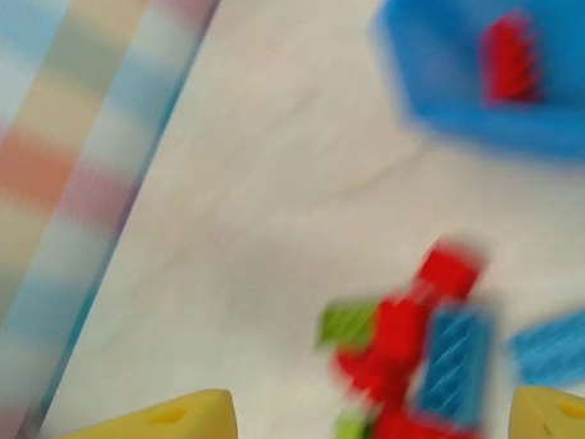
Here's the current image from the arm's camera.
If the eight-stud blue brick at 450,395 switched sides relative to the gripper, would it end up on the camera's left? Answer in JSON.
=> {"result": "yes"}
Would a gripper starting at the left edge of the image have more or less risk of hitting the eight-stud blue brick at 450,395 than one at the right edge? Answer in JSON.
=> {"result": "less"}
